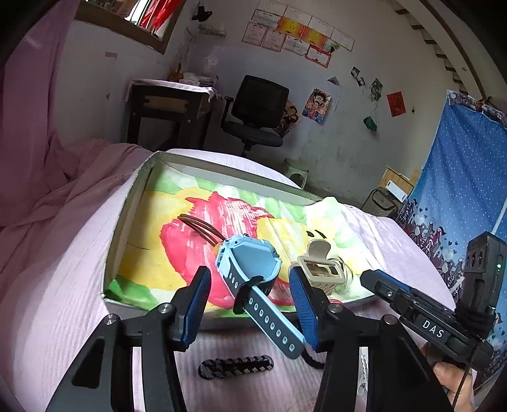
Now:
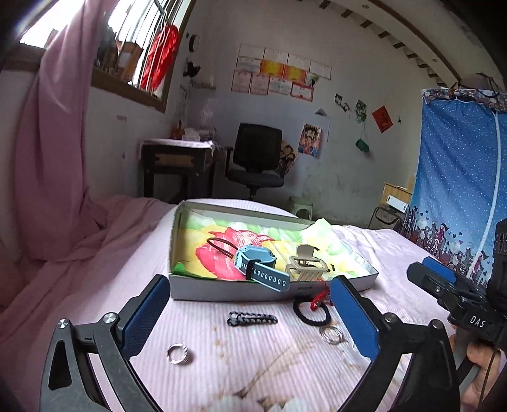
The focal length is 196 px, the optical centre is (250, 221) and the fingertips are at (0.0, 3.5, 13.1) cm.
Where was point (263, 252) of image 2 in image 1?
[263, 251]
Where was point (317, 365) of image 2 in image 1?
out of view
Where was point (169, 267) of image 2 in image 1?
[106, 273]
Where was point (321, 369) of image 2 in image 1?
out of view
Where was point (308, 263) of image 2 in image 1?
[320, 268]
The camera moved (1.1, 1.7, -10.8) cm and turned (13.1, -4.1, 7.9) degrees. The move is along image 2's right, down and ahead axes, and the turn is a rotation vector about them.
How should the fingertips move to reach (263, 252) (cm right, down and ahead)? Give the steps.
Same point in image 1: (263, 251)
Lens distortion: small
Corrected for the turn = (263, 251) rotated by (-13.1, 4.1, -7.9) degrees = (286, 296)
Disparity in y = 296 - 252 = 44 px
Pixels from centre = 296 - 221 = 75 px
Depth = (focal length · move down - pixels from centre · move ahead) / disparity = (196 · 1.7 - 75 · (-10.8)) / 44 = (333.2 - (-810)) / 44 = 1143.2 / 44 = 26.0 cm
Right of the camera = (x - centre x) · depth / focal length = (263 - 250) · 26.0 / 196 = 1.7 cm
Down from the camera = (y - centre y) · depth / focal length = (252 - 221) · 26.0 / 196 = 4.1 cm
Offset = (right, down, depth) - fingertips = (1.7, 4.1, 26.0) - (0.0, 3.5, 13.1) = (1.7, 0.6, 12.9) cm
Is that point where the fingertips would close? no
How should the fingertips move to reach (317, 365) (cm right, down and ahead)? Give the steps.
Same point in image 1: out of view, so can't triangulate
Depth by eye ≈ 13.8 cm
Right of the camera ≈ 6.3 cm
Down from the camera ≈ 13.5 cm
Offset = (right, down, depth) - fingertips = (6.3, 13.5, 13.8) - (0.0, 3.5, 13.1) = (6.3, 10.0, 0.7) cm
Is that point where the fingertips would close? no
